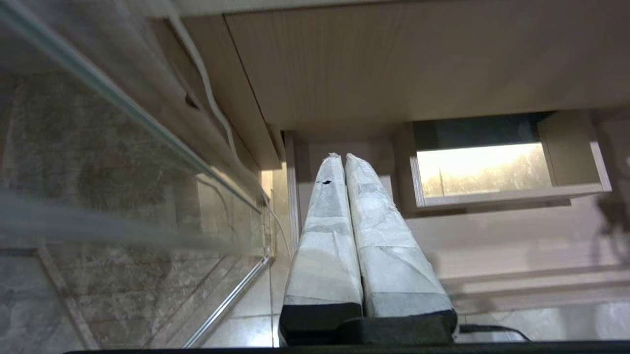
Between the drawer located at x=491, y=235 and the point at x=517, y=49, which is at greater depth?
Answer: drawer located at x=491, y=235
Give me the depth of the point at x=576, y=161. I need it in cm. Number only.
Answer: 64.9
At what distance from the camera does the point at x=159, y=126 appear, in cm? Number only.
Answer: 34.5
